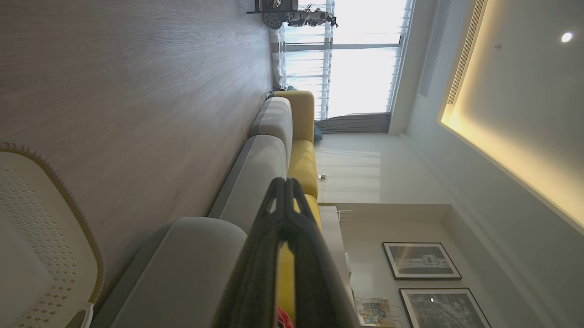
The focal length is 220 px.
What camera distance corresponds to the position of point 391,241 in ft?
8.113

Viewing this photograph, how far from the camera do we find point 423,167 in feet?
11.022

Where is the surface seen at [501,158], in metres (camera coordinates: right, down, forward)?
(2.390, 0.008, 2.447)

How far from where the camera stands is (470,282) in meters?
2.055

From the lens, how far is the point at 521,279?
5.971ft

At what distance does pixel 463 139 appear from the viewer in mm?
2842

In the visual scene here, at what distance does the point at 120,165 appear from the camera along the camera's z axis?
0.604 meters

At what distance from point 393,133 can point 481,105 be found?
1.705 m

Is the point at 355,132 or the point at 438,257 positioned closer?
the point at 438,257

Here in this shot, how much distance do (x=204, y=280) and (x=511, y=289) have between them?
2.634 m

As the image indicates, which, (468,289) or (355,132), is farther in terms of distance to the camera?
(355,132)

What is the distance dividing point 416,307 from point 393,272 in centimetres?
34.6

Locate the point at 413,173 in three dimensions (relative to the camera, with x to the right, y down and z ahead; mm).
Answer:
(1751, 232, 3182)

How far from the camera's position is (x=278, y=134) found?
200.7 centimetres

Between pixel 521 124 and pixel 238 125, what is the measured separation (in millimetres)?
2866

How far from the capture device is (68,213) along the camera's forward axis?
1.066 feet

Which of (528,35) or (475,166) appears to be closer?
(528,35)

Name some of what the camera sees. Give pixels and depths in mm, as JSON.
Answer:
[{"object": "yellow-backed sofa", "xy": [303, 150], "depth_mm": 2906}]
